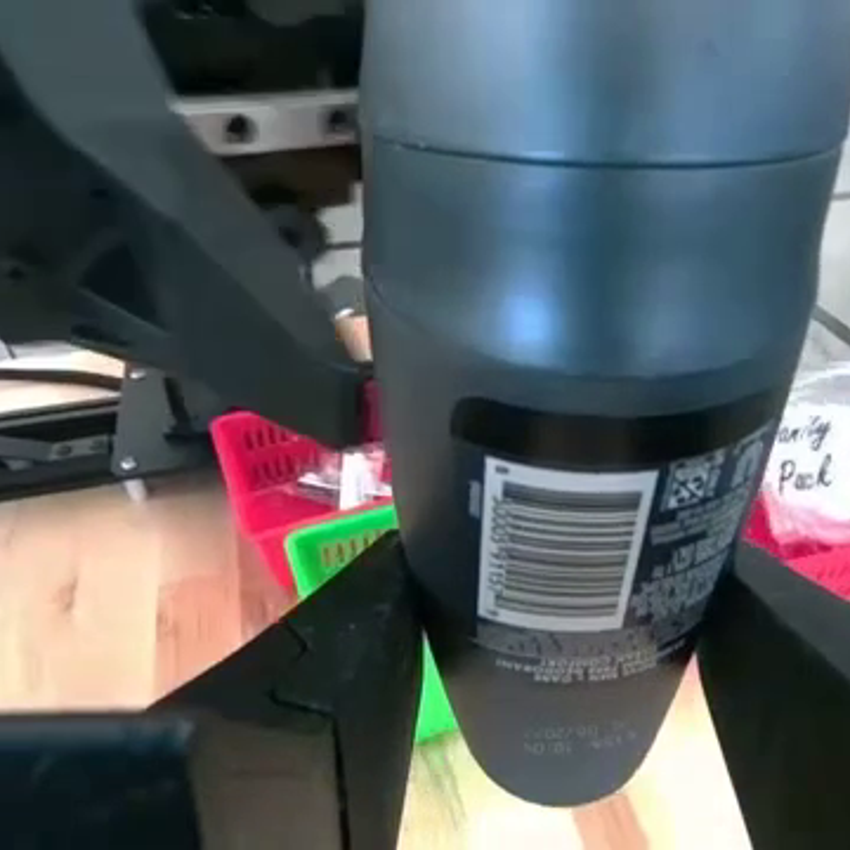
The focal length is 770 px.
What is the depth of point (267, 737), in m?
0.049
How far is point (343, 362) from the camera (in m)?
0.089
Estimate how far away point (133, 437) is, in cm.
49.5
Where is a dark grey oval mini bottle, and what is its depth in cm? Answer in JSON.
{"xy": [605, 133], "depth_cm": 5.5}
